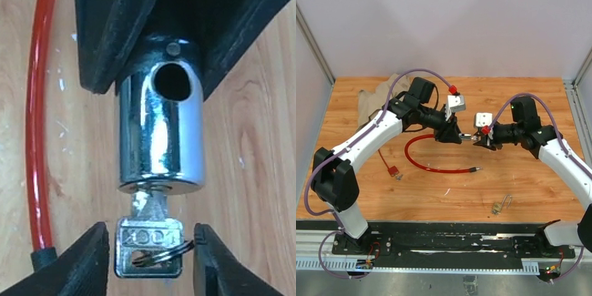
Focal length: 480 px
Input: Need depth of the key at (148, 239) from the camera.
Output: approximately 0.121 metres
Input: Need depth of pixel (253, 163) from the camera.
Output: approximately 0.386 metres
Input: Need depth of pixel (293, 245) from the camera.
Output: approximately 0.378 metres
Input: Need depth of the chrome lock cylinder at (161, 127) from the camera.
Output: approximately 0.123 metres
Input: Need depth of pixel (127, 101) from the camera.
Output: approximately 0.127 metres
